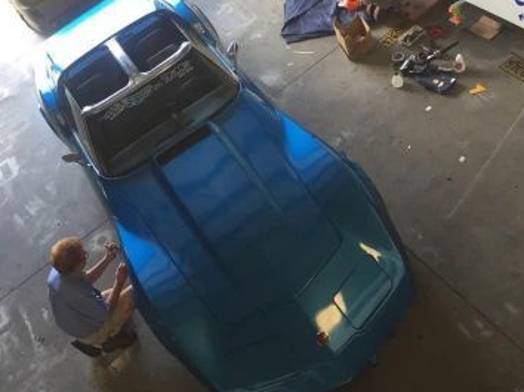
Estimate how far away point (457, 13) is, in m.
5.02
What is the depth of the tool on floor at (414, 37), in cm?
505.9
